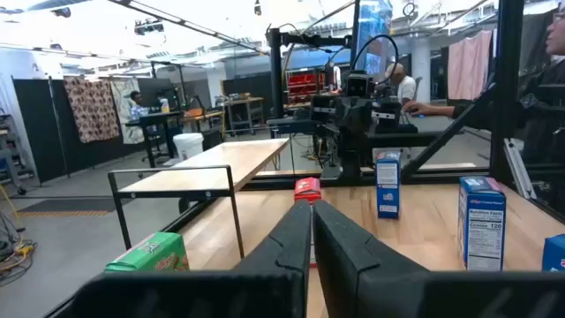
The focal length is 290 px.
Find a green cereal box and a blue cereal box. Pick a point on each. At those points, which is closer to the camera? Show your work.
Green cereal box: pixel (157, 254), depth: about 29.8 cm
Blue cereal box: pixel (387, 164), depth: about 54.8 cm
Comparison: 29.8 < 54.8
Closer to the camera: green cereal box
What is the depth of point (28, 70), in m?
4.46
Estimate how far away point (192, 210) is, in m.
0.69
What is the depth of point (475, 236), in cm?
36.6
